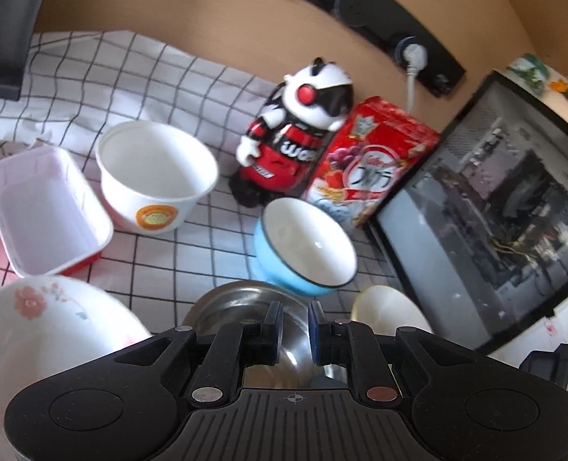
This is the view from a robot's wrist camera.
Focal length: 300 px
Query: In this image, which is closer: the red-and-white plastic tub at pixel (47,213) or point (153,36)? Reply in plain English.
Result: The red-and-white plastic tub at pixel (47,213).
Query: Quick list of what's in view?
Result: Several bowls, a rectangular dish, a panda figure, a red packet, a dark-framed screen-like panel, a black gripper
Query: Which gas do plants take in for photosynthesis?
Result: Plants take in carbon dioxide for photosynthesis.
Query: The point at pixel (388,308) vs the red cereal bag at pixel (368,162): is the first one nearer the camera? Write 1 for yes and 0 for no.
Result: 1
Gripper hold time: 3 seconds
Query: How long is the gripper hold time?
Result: The gripper hold time is 3 seconds.
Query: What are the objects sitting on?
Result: They're on a table covered with a white cloth with a dark grid pattern.
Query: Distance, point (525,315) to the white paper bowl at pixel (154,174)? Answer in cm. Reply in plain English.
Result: I'd say 55.1 cm.
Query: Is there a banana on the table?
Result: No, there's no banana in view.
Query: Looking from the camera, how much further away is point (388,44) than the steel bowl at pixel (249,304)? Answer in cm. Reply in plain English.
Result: Something like 10.5 cm.
